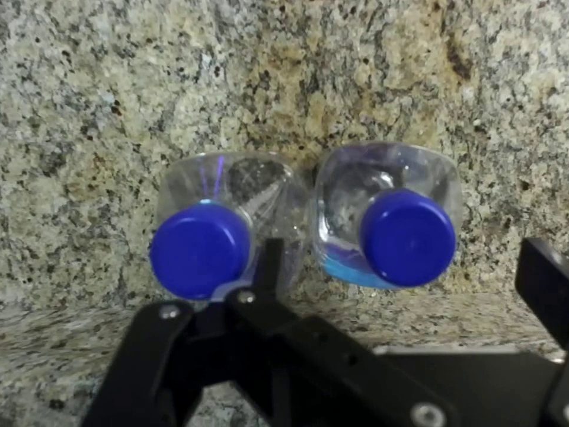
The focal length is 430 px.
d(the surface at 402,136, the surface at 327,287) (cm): 12.3
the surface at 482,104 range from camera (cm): 29.3
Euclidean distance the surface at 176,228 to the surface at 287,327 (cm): 5.8
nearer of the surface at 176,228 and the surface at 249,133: surface at 176,228
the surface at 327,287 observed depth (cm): 32.4
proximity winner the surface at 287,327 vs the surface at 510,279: surface at 287,327
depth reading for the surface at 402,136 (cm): 30.2
